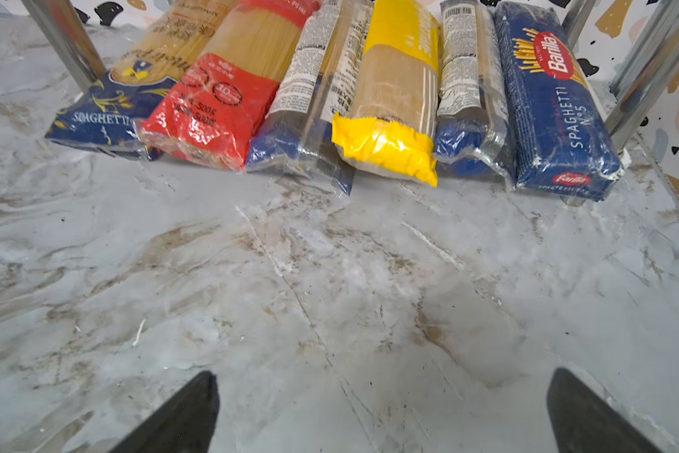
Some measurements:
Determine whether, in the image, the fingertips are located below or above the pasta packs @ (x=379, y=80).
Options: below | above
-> below
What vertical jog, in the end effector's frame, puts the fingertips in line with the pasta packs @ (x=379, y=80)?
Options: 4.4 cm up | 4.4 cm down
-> 4.4 cm up
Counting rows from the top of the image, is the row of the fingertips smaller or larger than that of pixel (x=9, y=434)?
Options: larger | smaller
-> smaller
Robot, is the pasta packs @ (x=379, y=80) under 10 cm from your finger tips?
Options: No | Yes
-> No
